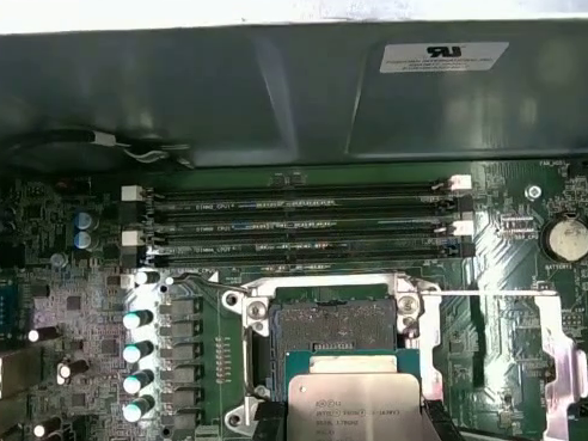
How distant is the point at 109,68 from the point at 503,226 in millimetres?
181

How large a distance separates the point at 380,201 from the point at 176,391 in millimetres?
128

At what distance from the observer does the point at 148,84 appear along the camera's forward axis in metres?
0.139

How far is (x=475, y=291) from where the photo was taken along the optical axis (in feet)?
0.719

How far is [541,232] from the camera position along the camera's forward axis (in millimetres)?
220

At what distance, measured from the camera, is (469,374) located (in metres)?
0.215

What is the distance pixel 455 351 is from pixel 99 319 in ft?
0.552

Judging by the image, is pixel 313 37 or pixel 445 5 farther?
pixel 313 37

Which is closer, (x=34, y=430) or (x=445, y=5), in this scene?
(x=445, y=5)

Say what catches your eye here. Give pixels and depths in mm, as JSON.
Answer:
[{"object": "cpu cover", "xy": [558, 372], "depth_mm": 171}]

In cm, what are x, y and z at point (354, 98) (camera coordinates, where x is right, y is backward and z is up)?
(1.9, -15.0, 3.8)

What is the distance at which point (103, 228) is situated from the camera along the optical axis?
0.232 meters

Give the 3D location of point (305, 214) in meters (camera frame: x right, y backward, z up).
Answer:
(0.006, -0.225, 0.003)

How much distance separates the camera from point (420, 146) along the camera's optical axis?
207 millimetres

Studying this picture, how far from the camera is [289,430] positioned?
5.87 inches

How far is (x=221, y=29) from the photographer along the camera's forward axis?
85mm

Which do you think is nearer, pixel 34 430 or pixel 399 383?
pixel 399 383
